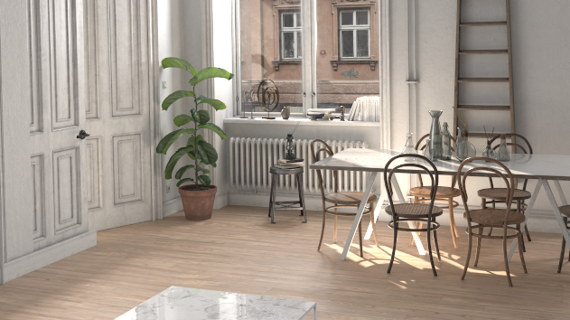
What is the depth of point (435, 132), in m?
6.56
